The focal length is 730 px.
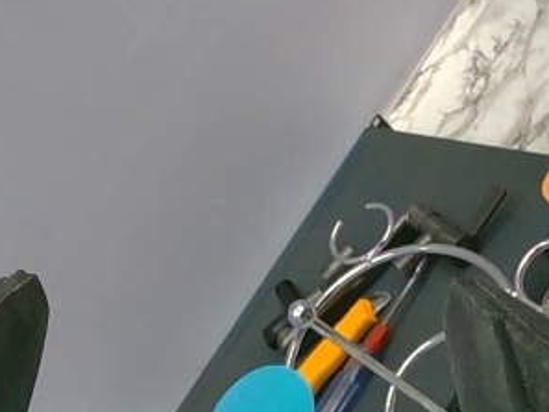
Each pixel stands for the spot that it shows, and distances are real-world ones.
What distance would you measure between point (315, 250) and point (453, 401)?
24.9 cm

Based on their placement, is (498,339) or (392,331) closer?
(498,339)

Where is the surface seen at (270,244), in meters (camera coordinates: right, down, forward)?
(-0.004, 0.046, 0.861)

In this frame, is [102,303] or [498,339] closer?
[498,339]

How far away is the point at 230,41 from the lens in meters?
0.782

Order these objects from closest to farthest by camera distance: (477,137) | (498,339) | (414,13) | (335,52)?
(498,339) < (477,137) < (335,52) < (414,13)

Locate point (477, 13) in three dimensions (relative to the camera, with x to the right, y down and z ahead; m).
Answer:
(0.255, -0.241, 0.907)

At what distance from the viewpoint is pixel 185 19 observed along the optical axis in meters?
0.749

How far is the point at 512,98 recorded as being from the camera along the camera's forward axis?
78.3 centimetres

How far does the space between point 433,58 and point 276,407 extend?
2.037 ft

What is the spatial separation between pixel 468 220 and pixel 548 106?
195 mm

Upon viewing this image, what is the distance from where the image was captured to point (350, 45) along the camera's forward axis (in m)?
0.871

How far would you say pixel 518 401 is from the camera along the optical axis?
10.9 cm

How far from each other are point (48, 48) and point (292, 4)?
0.282m

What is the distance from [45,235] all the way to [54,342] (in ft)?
0.371

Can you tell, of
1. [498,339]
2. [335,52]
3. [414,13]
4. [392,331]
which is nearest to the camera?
[498,339]

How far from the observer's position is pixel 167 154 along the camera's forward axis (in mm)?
766

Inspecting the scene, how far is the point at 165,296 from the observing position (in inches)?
31.33

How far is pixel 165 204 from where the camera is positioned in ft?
2.544

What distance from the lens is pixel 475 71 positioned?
84.8 centimetres

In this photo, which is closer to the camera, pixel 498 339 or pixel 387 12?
pixel 498 339

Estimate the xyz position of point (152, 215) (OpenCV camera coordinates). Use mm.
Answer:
(-129, 10, 769)

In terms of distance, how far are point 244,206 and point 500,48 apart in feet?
1.145
